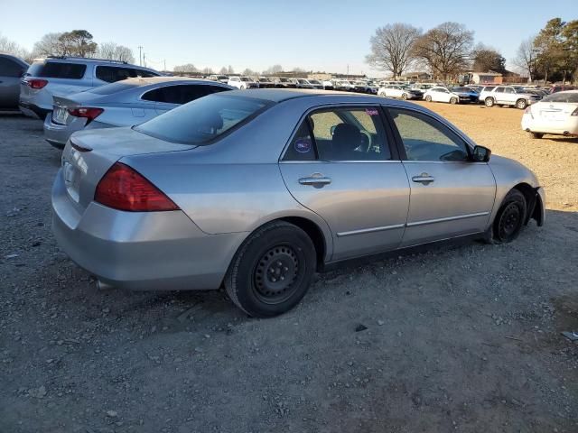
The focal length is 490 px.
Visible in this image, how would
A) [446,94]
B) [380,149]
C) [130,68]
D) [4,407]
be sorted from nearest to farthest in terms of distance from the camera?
[4,407] < [380,149] < [130,68] < [446,94]

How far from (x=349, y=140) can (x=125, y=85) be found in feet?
16.1

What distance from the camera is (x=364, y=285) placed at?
4.07 meters

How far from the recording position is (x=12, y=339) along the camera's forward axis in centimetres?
302

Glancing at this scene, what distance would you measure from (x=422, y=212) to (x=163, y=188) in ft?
7.36

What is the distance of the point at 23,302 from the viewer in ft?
11.3

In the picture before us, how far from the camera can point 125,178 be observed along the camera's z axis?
2.82 meters

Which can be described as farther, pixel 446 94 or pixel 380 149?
pixel 446 94

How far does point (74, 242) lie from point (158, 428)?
1.32 m

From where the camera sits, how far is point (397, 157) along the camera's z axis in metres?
4.00

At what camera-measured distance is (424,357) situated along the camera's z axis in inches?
122

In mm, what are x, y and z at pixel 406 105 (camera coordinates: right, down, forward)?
(1016, -962, 4234)

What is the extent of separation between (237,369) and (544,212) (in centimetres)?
425

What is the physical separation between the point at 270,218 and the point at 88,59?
964cm

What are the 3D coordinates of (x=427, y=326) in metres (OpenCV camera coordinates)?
(0.98, 0.78, 3.48)

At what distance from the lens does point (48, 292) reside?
3.61m

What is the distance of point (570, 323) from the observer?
3.63m

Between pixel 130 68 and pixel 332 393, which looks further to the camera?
pixel 130 68

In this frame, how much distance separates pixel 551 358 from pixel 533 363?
16 cm

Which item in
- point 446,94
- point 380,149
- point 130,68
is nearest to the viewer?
point 380,149

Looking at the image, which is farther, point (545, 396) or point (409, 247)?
point (409, 247)

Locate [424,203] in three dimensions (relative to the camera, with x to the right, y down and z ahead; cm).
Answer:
(113, -11, 410)

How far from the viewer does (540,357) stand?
3172mm
